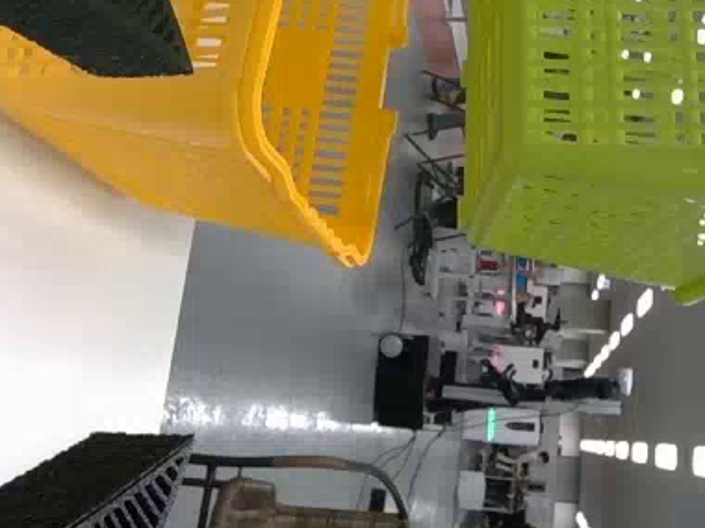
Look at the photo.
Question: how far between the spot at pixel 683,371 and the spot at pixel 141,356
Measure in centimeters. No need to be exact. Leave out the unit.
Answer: 695

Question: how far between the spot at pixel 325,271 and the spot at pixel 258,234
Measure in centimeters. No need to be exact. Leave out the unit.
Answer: 84

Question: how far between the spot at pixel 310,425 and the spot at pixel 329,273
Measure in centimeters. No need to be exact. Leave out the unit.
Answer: 73

